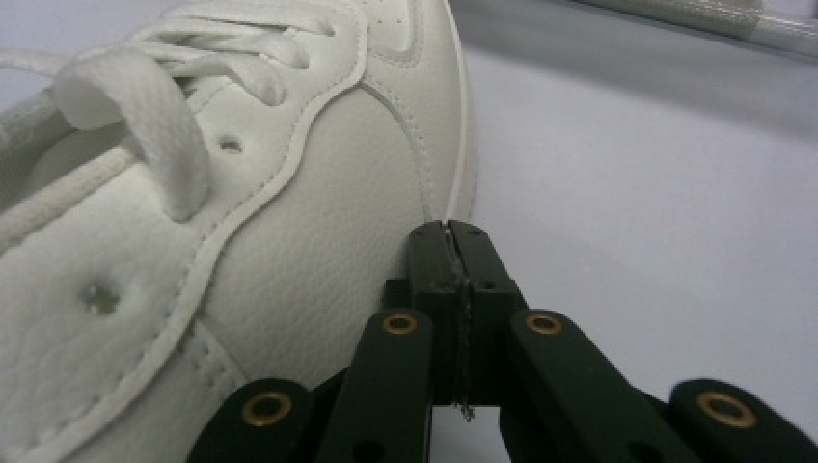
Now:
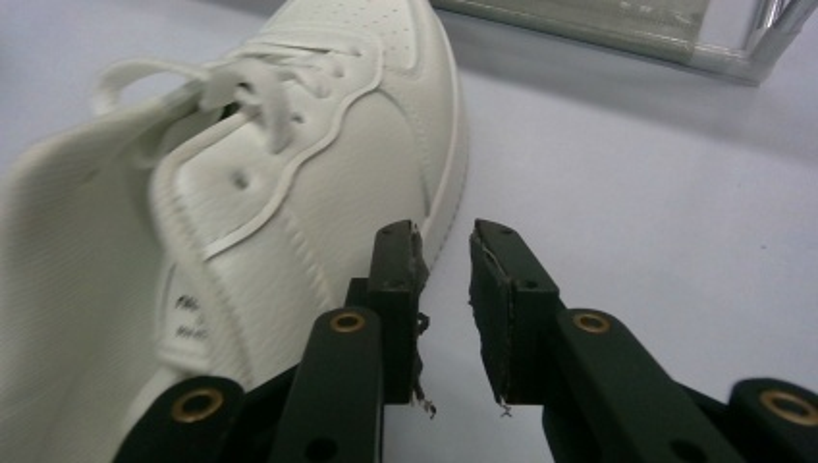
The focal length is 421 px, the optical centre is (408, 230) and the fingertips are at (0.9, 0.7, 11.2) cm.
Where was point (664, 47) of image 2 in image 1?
[719, 17]
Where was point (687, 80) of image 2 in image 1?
[747, 59]
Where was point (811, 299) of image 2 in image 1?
out of view
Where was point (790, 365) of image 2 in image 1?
out of view
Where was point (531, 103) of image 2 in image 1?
[553, 90]
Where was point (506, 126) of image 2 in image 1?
[523, 119]
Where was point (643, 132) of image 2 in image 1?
[694, 126]
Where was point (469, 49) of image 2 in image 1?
[474, 20]
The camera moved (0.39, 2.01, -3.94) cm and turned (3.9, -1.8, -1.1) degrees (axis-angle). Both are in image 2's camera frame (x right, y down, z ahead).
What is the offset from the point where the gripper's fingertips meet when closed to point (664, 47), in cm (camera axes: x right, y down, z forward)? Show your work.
In image 1: (719, 17)
Lens distortion: small
Without the rotation = (719, 17) rotated by (-3.9, 1.8, 1.1) degrees = (734, 53)
Disparity in x = 734 - 664 = 70 px
Pixels from centre = 734 - 408 = 326 px
Depth = (focal length * move right - pixels from centre * move ahead) / disparity = (421 * 0.39 - 326 * (-3.94)) / 70 = (164.19 - (-1284.44)) / 70 = 1448.63 / 70 = 20.7 cm
Right of the camera ~ 12.8 cm
Down from the camera ~ -9.1 cm
From the fingertips = (right, down, depth) - fingertips = (12.8, -9.1, 20.7) - (0.9, 0.7, 11.2) = (11.9, -9.8, 9.5) cm
Would closing now pinch that exact spot? no
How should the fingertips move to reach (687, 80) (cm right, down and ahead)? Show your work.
In image 1: (747, 59)
Lens distortion: small
Without the rotation = (747, 59) rotated by (-3.9, 1.8, 1.1) degrees = (764, 94)
Disparity in x = 764 - 687 = 77 px
Pixels from centre = 764 - 408 = 356 px
Depth = (focal length * move right - pixels from centre * move ahead) / disparity = (421 * 0.39 - 356 * (-3.94)) / 77 = (164.19 - (-1402.64)) / 77 = 1566.83 / 77 = 20.3 cm
Right of the camera ~ 13.6 cm
Down from the camera ~ -7.4 cm
From the fingertips = (right, down, depth) - fingertips = (13.6, -7.4, 20.3) - (0.9, 0.7, 11.2) = (12.7, -8.1, 9.1) cm
Would closing now pinch that exact spot? no
